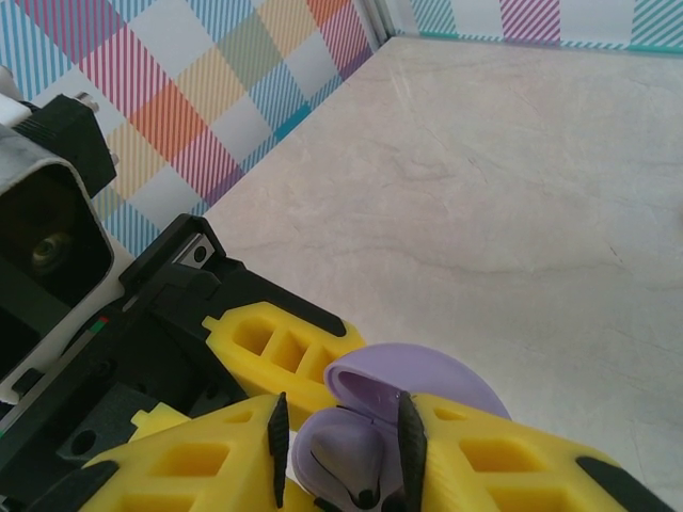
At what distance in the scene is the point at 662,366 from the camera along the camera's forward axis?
0.30 meters

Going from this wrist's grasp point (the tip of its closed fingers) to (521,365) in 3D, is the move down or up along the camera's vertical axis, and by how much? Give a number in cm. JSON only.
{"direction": "down", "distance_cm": 5.3}

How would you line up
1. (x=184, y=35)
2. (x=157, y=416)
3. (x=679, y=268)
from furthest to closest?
1. (x=184, y=35)
2. (x=679, y=268)
3. (x=157, y=416)

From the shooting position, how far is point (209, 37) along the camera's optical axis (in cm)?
62.6

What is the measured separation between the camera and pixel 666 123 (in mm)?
413

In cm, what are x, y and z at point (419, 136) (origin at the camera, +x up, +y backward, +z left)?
(16.3, -56.0, -11.2)

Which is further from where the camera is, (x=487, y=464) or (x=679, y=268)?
(x=679, y=268)

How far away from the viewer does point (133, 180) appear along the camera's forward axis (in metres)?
0.64

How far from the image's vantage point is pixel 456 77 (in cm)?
60.4

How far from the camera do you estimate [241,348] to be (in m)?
0.11

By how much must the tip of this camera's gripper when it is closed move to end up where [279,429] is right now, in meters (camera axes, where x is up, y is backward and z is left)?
(0.000, 0.007, 0.013)

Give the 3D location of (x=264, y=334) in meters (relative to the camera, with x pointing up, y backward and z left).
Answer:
(-0.022, -0.119, 0.021)

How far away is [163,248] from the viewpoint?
140 millimetres

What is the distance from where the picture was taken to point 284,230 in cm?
56.3

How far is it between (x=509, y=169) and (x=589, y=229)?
0.12 m

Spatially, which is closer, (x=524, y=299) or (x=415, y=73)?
(x=524, y=299)

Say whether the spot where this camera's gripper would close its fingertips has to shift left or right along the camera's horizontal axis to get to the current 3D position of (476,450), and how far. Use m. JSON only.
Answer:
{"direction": "right", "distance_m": 0.021}

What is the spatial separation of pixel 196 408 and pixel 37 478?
4.6cm

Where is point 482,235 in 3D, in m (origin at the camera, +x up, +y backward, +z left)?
(0.023, -0.427, -0.149)

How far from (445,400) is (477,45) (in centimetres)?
67.8

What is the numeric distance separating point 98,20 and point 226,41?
177 mm

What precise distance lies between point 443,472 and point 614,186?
429mm

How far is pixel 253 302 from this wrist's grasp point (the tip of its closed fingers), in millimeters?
43

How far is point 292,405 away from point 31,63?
607 mm

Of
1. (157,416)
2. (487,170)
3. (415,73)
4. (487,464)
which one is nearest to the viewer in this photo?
(487,464)

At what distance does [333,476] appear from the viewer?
9.4 centimetres

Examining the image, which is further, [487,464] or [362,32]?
[362,32]
